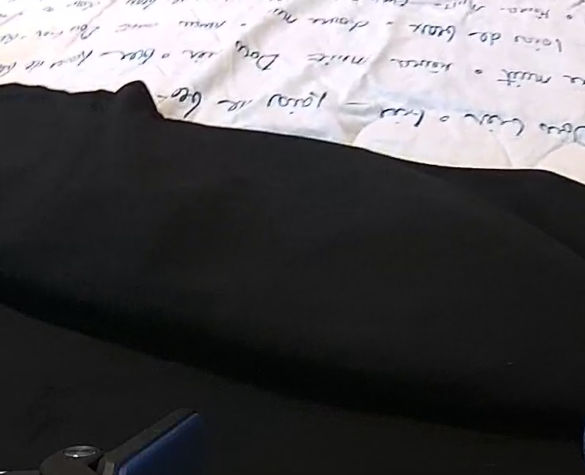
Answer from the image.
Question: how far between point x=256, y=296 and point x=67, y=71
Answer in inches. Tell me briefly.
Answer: About 12.2 inches.

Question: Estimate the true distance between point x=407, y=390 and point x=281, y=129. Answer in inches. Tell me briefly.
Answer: About 7.4 inches apart.

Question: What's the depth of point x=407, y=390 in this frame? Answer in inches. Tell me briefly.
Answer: It's roughly 7.5 inches from the lens.

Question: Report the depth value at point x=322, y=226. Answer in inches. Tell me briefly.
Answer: The depth is 9.6 inches.

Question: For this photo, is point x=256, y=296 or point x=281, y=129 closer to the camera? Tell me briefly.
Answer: I'd say point x=256, y=296.

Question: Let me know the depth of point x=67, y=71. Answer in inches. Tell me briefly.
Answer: Its depth is about 16.9 inches.

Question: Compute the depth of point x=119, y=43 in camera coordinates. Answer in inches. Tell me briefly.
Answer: Looks like 18.1 inches.

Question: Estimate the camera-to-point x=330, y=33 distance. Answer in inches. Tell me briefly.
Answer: It's roughly 17.0 inches from the lens.

